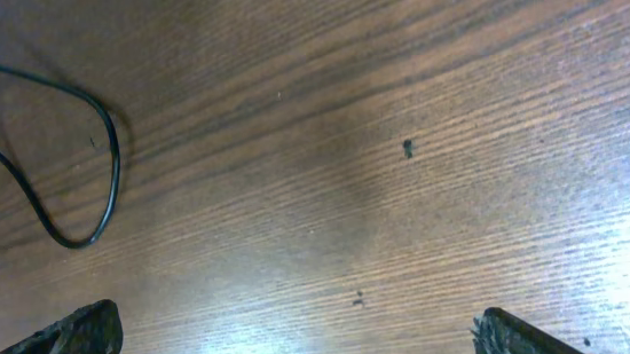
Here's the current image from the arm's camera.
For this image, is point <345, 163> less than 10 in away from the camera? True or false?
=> true
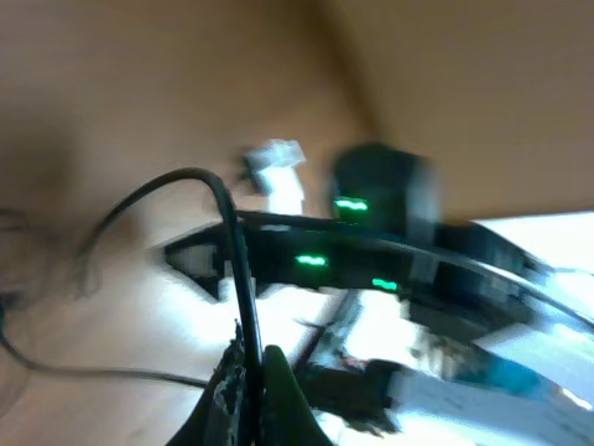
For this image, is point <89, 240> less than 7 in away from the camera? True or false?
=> false
